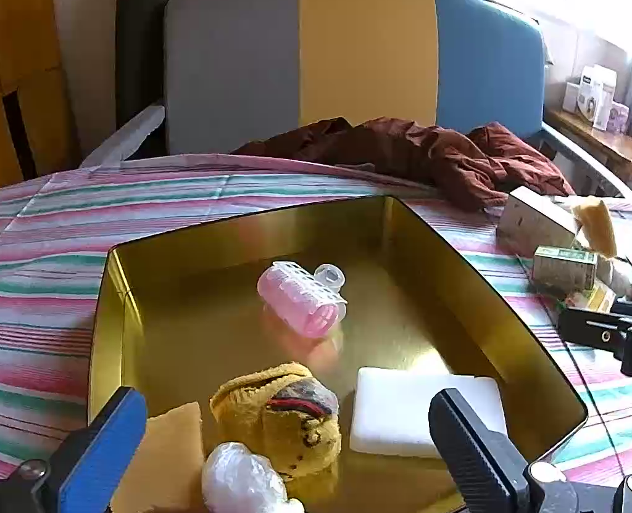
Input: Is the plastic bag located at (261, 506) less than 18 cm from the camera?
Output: yes
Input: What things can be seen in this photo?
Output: There is a gold tray holding a pink plastic cylinder, a yellow fabric item, a white block, a tan piece and a clear plastic bundle, with a striped cloth, brown fabric, small boxes, a chair and gripper fingers around it.
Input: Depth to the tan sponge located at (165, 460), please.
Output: about 16.4 cm
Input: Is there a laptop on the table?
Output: No, there isn't.
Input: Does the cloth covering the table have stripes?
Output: Yes, the tablecloth is striped.
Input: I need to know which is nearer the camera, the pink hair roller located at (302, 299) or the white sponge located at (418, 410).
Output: the white sponge
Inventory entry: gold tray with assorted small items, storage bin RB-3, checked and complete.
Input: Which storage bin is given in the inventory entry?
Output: Bin RB-3
